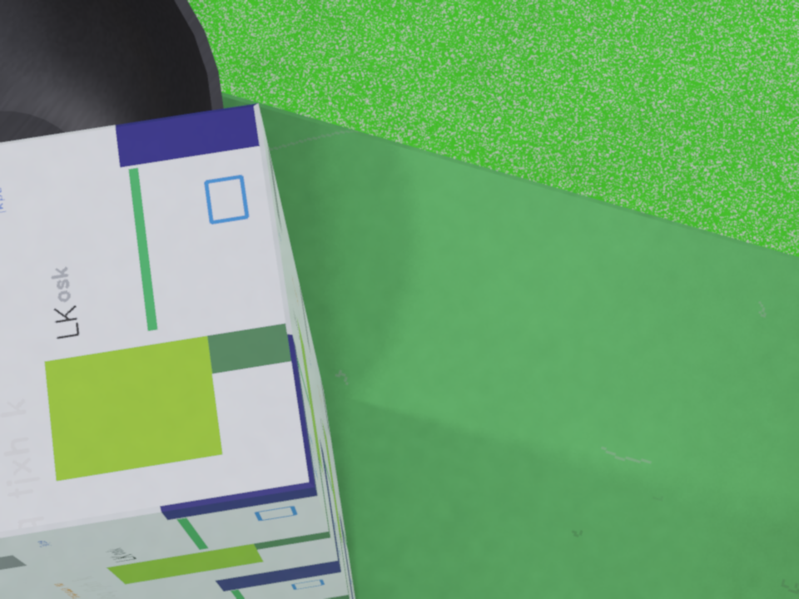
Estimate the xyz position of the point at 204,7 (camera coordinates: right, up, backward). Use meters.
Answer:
(-0.161, 0.241, -1.395)

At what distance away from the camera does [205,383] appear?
267 mm

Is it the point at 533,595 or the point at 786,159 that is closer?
the point at 533,595

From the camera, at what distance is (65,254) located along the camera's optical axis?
27.4cm

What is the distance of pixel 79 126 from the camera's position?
48.1 centimetres

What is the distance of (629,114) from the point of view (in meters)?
1.359

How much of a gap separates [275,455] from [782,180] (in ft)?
3.705

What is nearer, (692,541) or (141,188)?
(141,188)

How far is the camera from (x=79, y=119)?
0.481m

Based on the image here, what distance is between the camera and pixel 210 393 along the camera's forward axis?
267 millimetres

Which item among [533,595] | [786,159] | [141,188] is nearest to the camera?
[141,188]

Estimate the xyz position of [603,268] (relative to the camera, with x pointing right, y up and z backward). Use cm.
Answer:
(5.7, 0.9, -47.0)

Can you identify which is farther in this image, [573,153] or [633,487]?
[573,153]

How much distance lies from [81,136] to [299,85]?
1.101 m

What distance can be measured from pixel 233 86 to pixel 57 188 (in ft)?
3.636

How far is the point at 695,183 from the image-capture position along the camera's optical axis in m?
1.339

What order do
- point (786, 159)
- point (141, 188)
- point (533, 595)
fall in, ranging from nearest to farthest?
point (141, 188) < point (533, 595) < point (786, 159)

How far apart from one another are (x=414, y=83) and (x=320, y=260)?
914mm

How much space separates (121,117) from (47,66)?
2.7cm

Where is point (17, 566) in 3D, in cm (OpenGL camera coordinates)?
(-6.4, -4.5, -28.4)

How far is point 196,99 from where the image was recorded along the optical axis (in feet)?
1.469

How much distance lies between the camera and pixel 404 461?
1.488 ft
